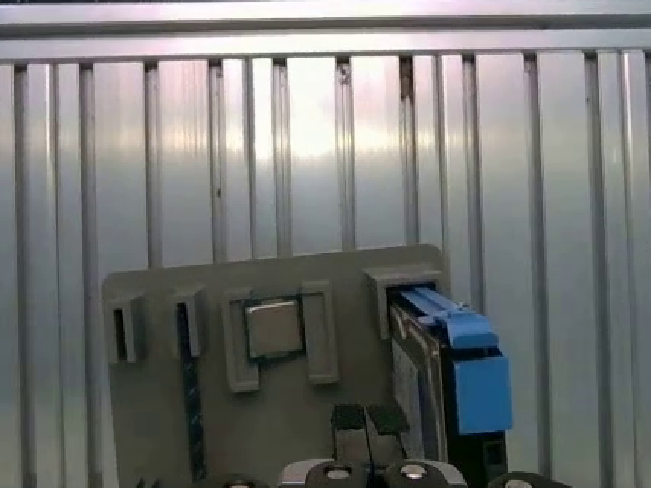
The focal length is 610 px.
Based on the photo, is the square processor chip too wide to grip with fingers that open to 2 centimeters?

Yes.

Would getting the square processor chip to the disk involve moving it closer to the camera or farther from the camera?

Closer.

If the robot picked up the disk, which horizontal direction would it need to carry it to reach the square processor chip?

Left.

